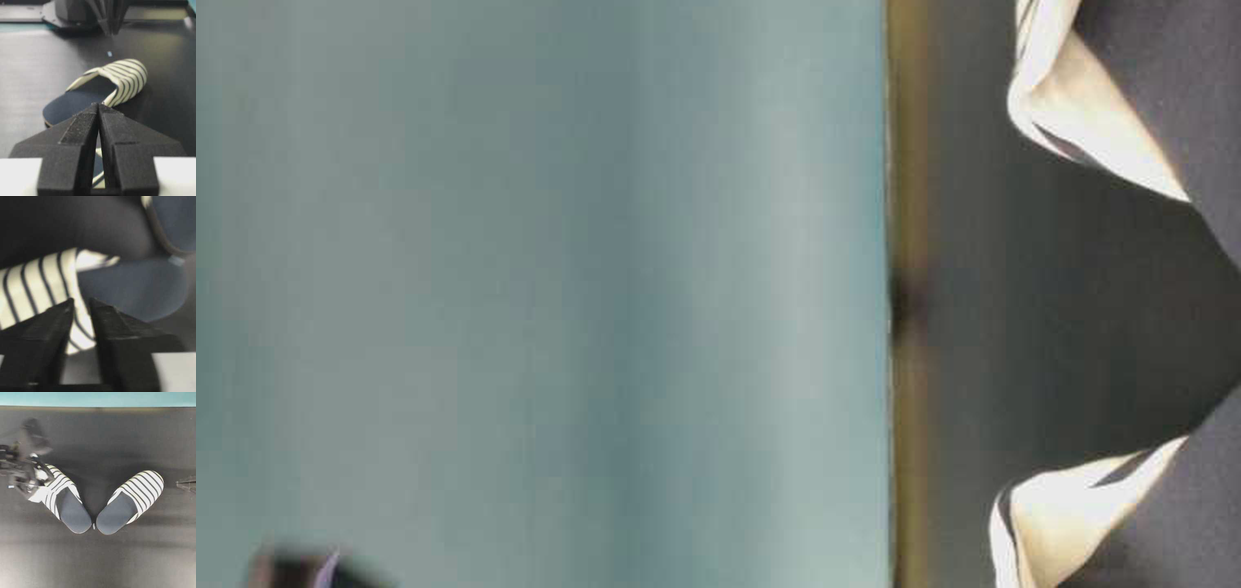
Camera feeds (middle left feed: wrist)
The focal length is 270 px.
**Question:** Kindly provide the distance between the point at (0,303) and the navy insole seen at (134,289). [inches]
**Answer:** approx. 5.7 inches

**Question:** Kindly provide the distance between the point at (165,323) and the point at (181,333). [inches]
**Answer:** approx. 1.1 inches

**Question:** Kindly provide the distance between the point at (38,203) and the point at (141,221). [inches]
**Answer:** approx. 5.0 inches

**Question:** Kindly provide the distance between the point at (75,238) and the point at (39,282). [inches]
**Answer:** approx. 3.0 inches

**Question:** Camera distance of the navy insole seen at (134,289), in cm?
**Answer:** approx. 30.3 centimetres

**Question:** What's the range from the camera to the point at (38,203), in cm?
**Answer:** approx. 30.2 centimetres

